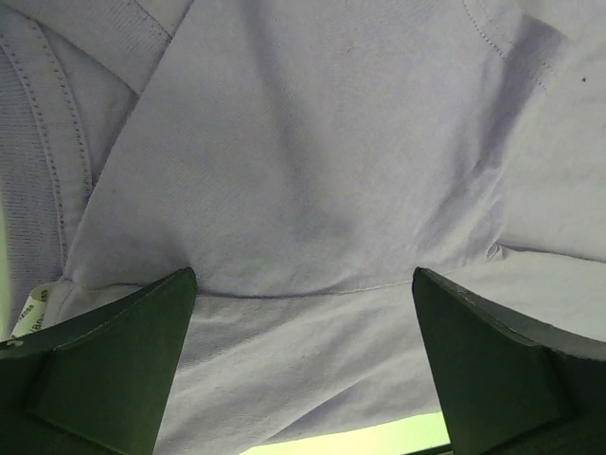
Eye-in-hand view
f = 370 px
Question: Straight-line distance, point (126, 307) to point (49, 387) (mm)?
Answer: 35mm

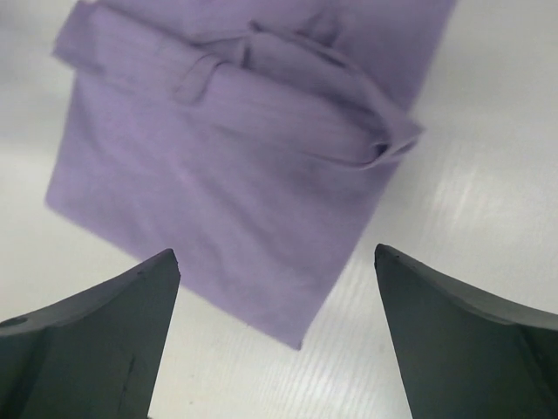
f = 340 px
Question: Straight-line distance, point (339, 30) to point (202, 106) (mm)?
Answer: 108mm

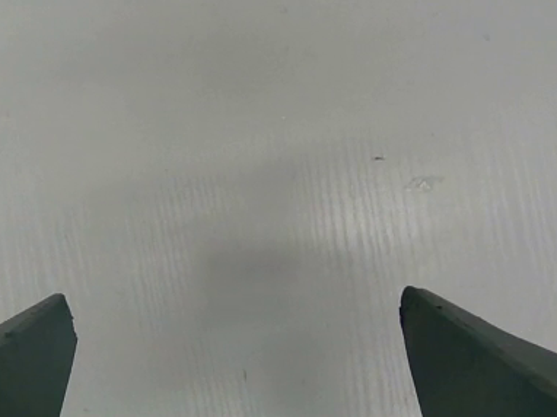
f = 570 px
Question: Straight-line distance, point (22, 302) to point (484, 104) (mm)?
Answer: 240mm

